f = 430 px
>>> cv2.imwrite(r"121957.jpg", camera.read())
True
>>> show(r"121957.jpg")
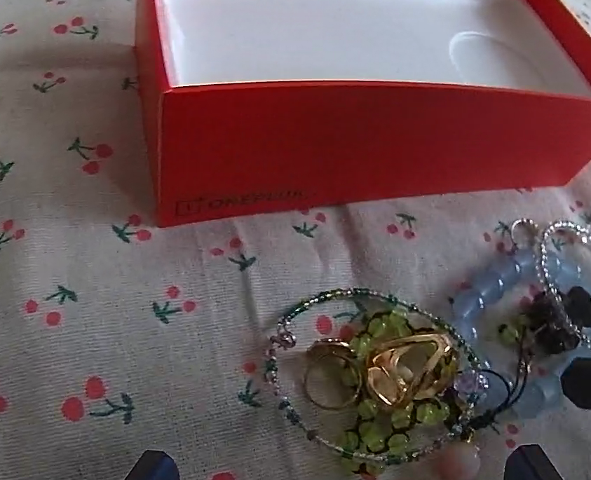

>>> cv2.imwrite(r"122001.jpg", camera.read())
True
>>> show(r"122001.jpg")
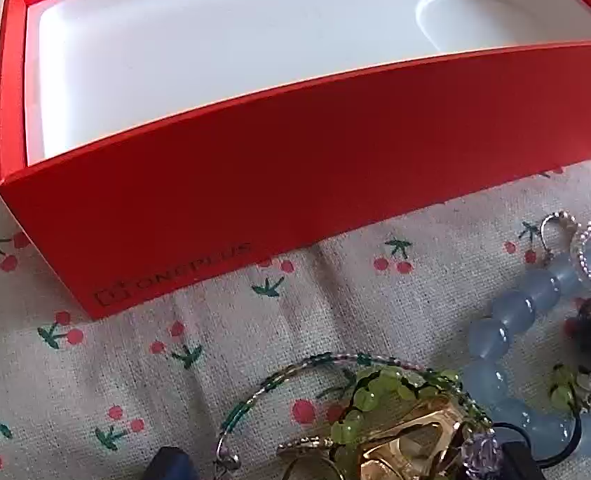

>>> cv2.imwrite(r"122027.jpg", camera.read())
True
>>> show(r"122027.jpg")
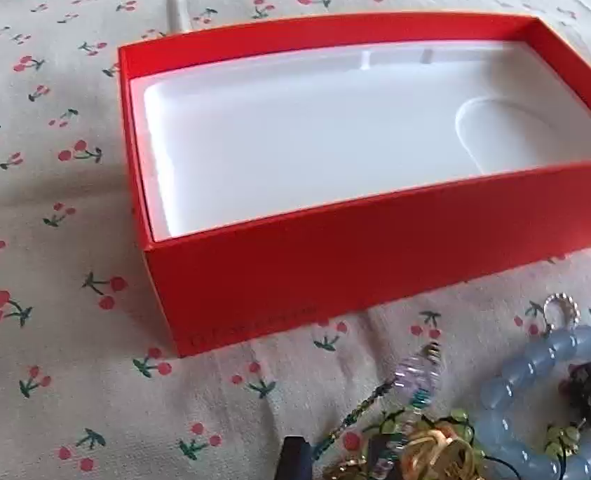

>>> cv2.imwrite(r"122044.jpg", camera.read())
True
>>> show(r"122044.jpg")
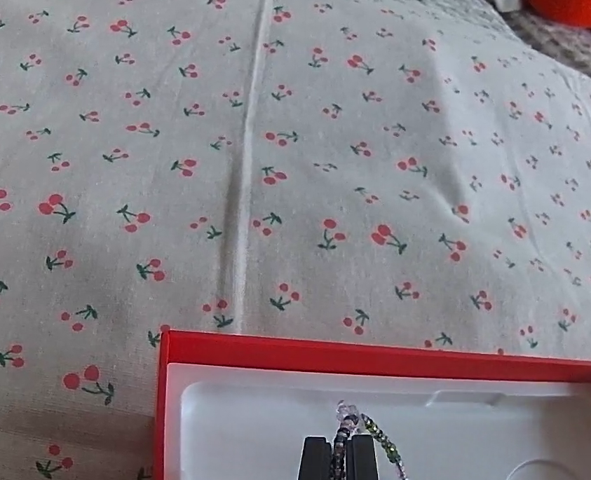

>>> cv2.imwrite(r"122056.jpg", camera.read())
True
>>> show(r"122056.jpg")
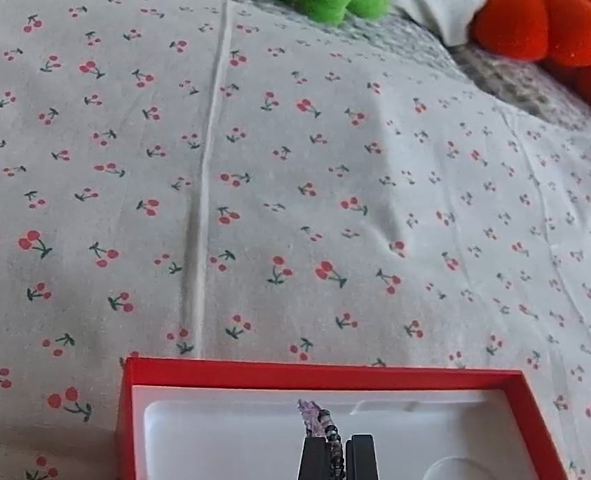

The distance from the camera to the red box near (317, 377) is 188 mm.
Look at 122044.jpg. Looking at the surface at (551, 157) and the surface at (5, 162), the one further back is the surface at (551, 157).
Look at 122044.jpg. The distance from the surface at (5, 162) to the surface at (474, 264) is 246 mm.
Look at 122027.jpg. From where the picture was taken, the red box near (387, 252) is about 150 mm away.
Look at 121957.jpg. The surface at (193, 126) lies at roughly 126 mm from the camera.
